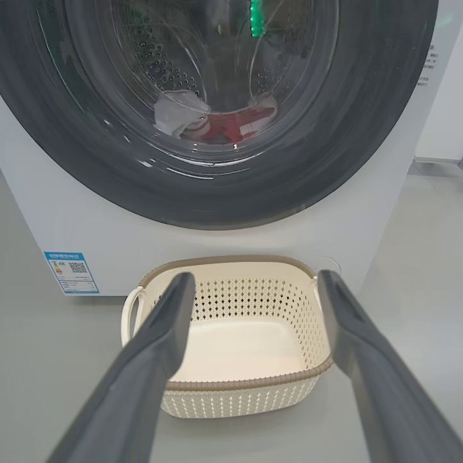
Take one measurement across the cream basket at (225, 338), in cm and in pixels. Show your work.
Actual size: about 21.9 cm
Opposite edges: (216, 257), (234, 416)
Size in the image = sqrt((234 - 216)^2 + (416 - 257)^2) = 160 px
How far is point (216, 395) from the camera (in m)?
0.322
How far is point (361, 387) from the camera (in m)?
0.069
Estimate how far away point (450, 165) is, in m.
1.168
